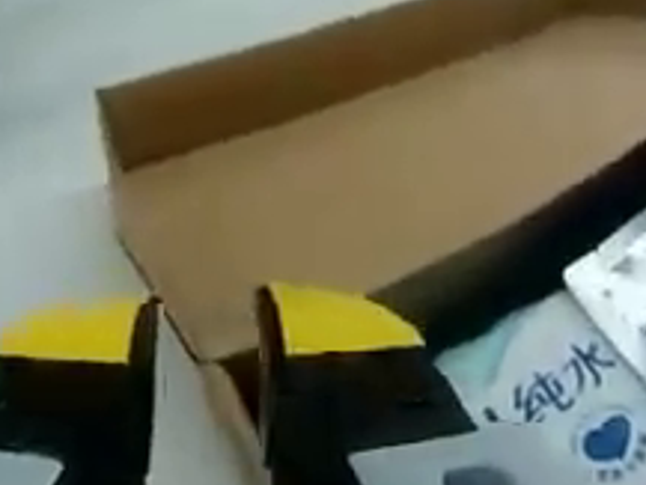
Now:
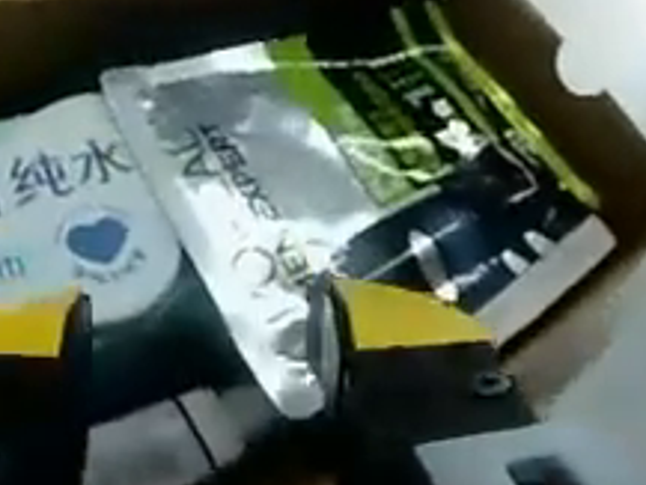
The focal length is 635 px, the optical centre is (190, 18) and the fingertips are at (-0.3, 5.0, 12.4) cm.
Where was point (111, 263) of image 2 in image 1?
[624, 456]
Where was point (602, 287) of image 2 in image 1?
out of view
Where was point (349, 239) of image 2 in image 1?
out of view
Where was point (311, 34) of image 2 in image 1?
out of view
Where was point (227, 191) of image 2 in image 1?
out of view
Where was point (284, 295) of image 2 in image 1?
out of view
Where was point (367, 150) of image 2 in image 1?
out of view
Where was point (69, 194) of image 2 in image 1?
[572, 406]
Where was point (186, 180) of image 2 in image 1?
out of view
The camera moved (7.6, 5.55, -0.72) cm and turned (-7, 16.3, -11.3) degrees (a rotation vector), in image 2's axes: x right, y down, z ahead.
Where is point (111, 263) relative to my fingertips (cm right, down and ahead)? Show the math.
In image 1: (624, 456)
Lens distortion: too large to triangulate
Depth by eye: about 15.3 cm
Right of the camera: about -2.0 cm
Down from the camera: about 6.3 cm
From the fingertips = (right, down, depth) - fingertips = (-2.0, 6.3, 15.3) - (-0.3, 5.0, 12.4) = (-1.7, 1.3, 2.9) cm
If I closed now, would that point be between the fingertips? no
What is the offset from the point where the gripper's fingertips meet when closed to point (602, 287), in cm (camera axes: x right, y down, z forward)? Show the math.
In image 1: out of view, so can't triangulate
Depth by eye: about 16.2 cm
Right of the camera: about 13.6 cm
Down from the camera: about 8.8 cm
From the fingertips = (right, down, depth) - fingertips = (13.6, 8.8, 16.2) - (-0.3, 5.0, 12.4) = (13.9, 3.8, 3.8) cm
If I closed now, would that point be between the fingertips? no
